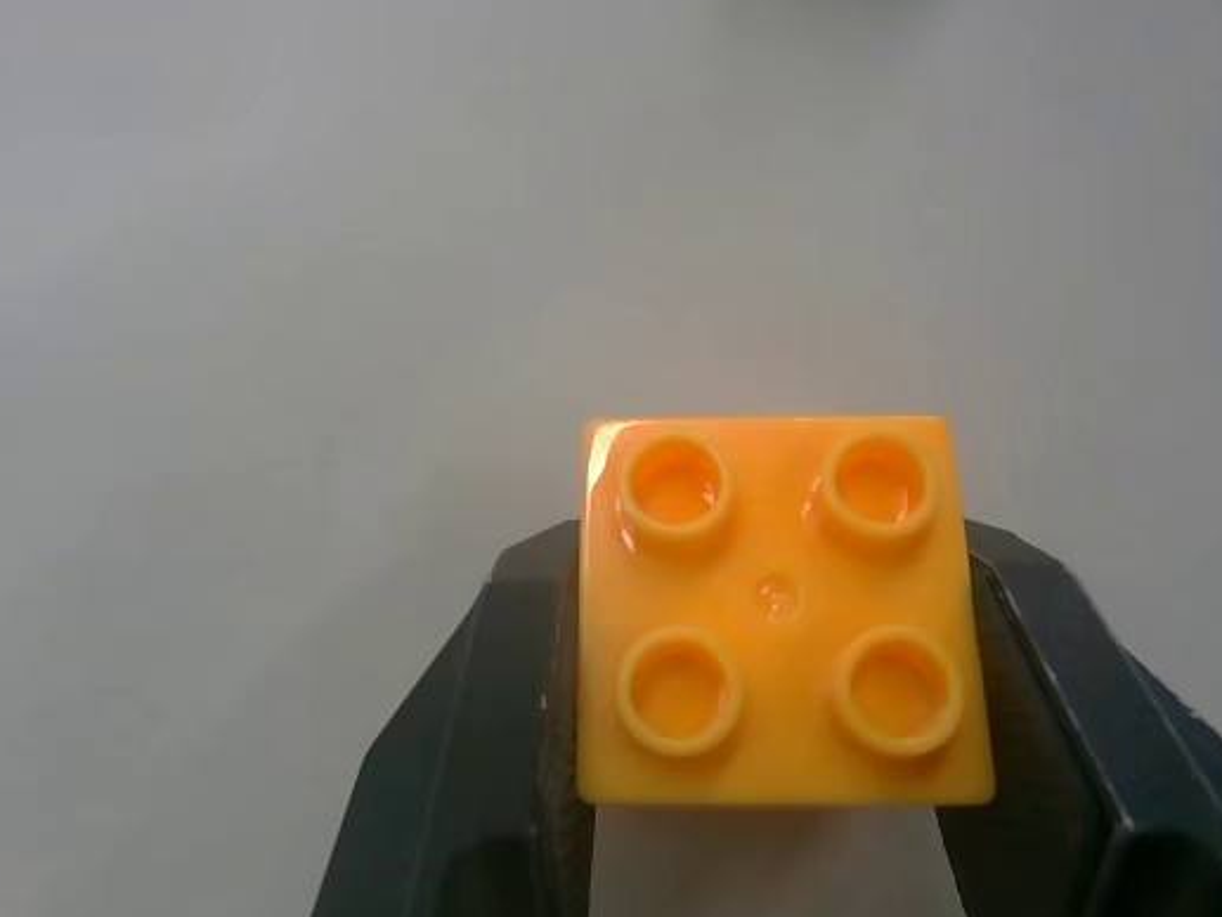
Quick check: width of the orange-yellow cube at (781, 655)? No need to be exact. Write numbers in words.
Thirty-three millimetres
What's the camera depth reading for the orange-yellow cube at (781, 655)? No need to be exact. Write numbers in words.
Seventy-six millimetres
